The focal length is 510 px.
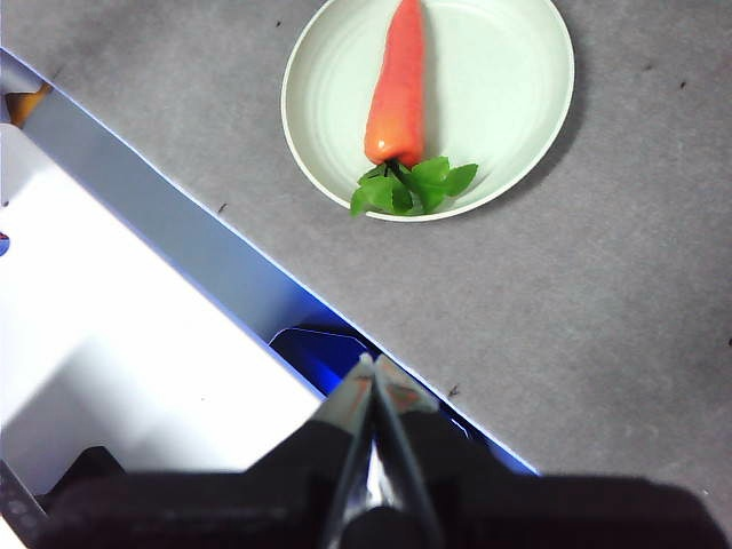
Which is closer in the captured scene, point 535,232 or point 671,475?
point 671,475

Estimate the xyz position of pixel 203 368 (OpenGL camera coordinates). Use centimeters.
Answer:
(-12.2, -6.8, -36.7)

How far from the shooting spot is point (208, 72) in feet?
1.397

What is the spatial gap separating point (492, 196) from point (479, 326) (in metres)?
0.084

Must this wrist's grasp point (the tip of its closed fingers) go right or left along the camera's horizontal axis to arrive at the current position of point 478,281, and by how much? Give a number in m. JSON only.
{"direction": "right", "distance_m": 0.068}

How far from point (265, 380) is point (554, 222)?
0.220 m

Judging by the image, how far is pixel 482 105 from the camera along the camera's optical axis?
363 millimetres

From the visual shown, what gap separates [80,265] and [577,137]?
1.252ft

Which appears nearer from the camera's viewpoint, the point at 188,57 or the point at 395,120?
the point at 395,120

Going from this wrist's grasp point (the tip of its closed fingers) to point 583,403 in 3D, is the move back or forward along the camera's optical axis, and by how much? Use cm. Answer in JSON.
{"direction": "forward", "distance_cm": 17.5}

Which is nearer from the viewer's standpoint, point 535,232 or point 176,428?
point 535,232

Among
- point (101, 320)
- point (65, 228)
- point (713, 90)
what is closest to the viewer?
point (713, 90)

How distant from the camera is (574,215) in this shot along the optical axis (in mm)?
333

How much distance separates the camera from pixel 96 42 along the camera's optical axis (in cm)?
46.1

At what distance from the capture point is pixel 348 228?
0.369 meters

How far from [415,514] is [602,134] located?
1.061 feet

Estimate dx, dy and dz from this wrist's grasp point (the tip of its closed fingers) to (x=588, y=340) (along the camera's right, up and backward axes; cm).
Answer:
(13.0, -1.5, -18.2)

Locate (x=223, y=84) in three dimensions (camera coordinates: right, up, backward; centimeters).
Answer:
(-12.3, 15.3, -42.0)

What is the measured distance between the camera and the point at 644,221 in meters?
0.322

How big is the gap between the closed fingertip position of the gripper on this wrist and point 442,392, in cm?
20.7

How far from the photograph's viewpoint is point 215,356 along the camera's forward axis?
14.46 inches

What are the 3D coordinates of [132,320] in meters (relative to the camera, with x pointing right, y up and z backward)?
(-0.182, -0.036, -0.388)

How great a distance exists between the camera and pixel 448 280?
34.4cm

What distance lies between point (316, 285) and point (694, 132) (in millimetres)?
265

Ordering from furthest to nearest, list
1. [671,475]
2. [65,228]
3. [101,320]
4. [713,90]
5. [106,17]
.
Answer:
[106,17], [65,228], [101,320], [713,90], [671,475]

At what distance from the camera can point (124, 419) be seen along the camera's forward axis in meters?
0.371

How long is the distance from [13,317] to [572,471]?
1.397 ft
